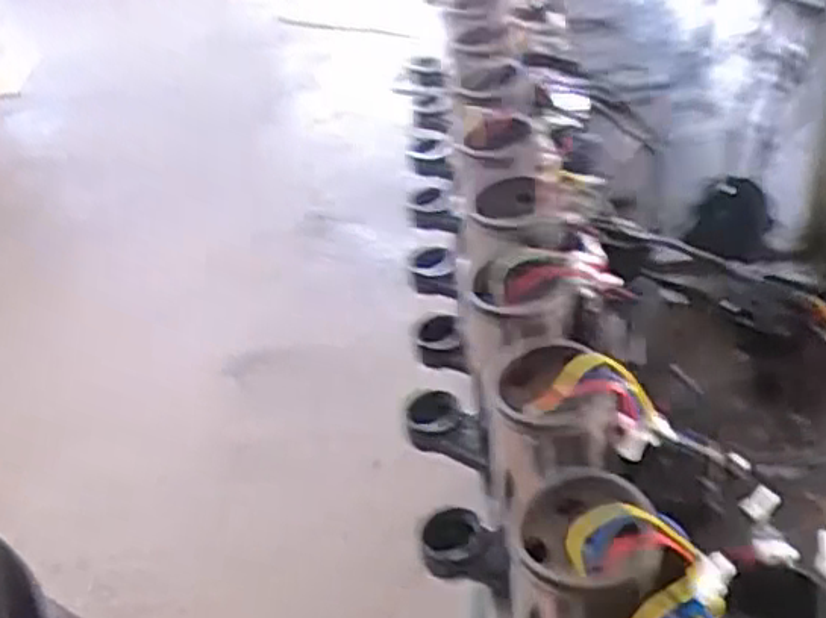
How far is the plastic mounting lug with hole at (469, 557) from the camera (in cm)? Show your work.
Opposite edges: (430, 515), (506, 596)
True span ~ 9.1 cm
Apparent span = sqrt((506 - 430)**2 + (596 - 515)**2) = 111 px
Focal length ~ 920 px
Depth = focal length * true span / apparent span = 920 * 9.1 / 111 = 75.4 cm
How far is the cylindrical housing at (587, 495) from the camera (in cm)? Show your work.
Opposite edges: (513, 554), (662, 554)
True span ~ 9.4 cm
Apparent span = 662 - 513 = 149 px
Depth = focal length * true span / apparent span = 920 * 9.4 / 149 = 58.0 cm
